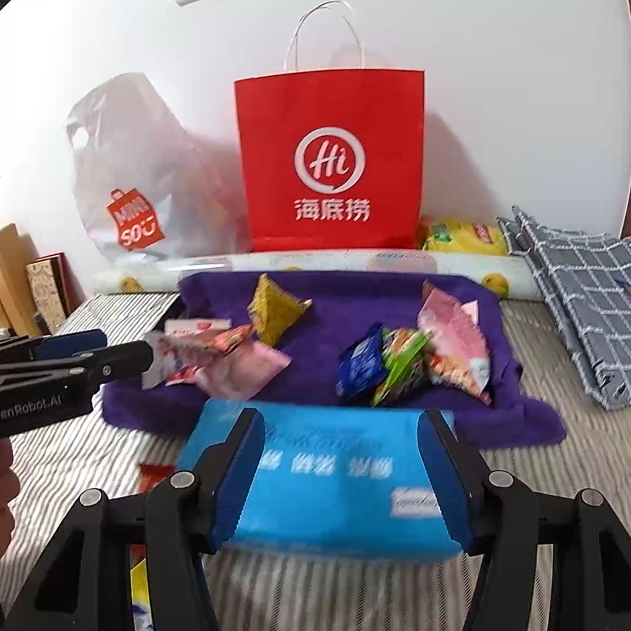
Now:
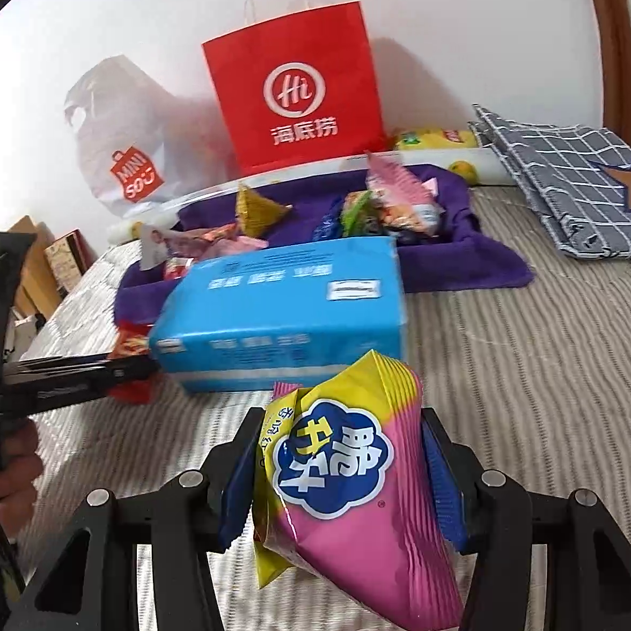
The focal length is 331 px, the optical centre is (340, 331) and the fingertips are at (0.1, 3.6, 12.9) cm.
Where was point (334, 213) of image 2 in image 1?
[375, 346]
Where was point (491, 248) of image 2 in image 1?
[537, 414]
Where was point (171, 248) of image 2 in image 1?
[180, 360]
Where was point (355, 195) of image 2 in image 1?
[405, 335]
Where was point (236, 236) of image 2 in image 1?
[251, 342]
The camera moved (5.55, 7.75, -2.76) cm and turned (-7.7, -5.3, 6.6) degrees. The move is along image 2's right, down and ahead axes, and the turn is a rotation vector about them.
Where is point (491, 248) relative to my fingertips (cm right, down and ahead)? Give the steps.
Match in image 1: (537, 414)
Lens distortion: too large to triangulate
Depth by eye ≈ 23.1 cm
Right of the camera ≈ 11.6 cm
Down from the camera ≈ -6.4 cm
Offset = (right, down, depth) − fingertips = (11.6, -6.4, 23.1) − (0.1, 3.6, 12.9) = (11.5, -10.0, 10.2) cm
Would the fingertips close on that exact spot? no
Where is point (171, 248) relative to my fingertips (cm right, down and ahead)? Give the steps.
Match in image 1: (180, 360)
Lens distortion: too large to triangulate
Depth by eye ≈ 26.4 cm
Right of the camera ≈ -15.2 cm
Down from the camera ≈ -7.5 cm
Offset = (right, down, depth) − fingertips = (-15.2, -7.5, 26.4) − (0.1, 3.6, 12.9) = (-15.3, -11.1, 13.5) cm
Would the fingertips close on that exact spot? no
